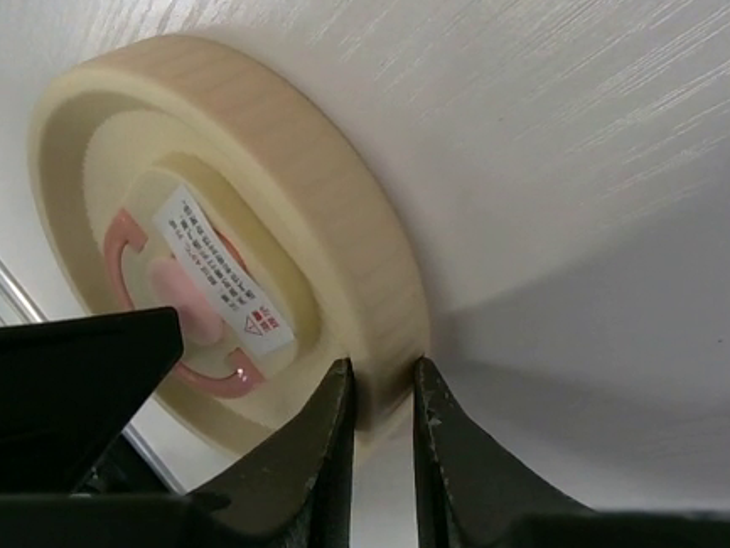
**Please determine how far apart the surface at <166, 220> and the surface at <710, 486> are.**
I get 12.6 cm.

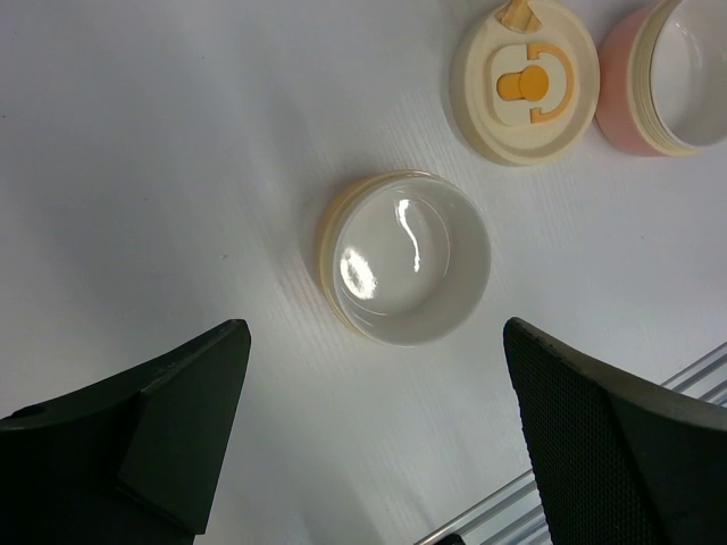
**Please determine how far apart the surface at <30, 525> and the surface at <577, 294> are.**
I get 40.0 cm.

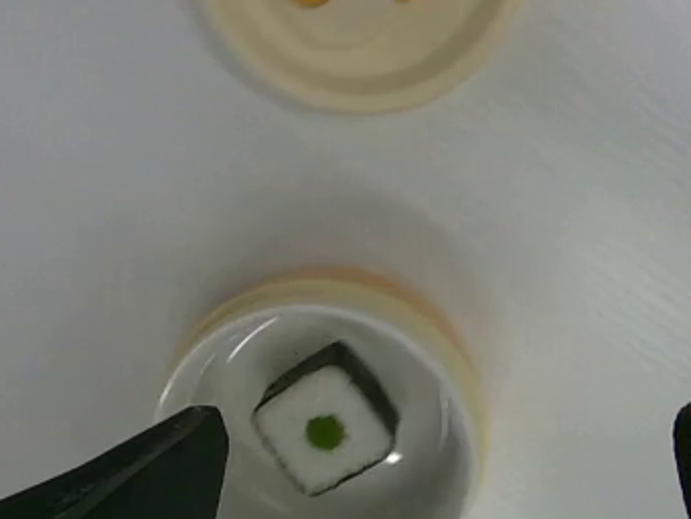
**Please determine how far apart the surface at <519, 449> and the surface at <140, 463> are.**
I get 22.2 cm.

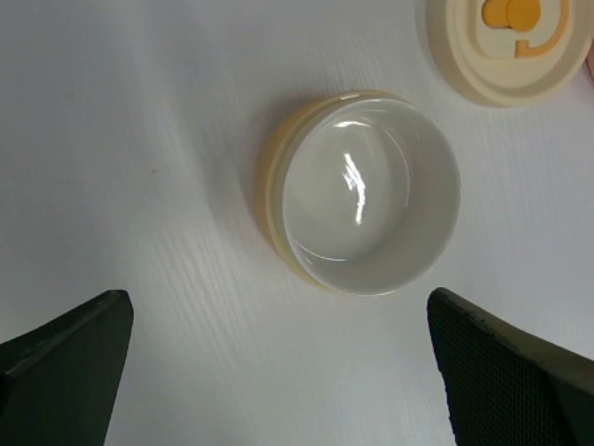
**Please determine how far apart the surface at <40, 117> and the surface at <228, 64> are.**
I get 10.7 cm.

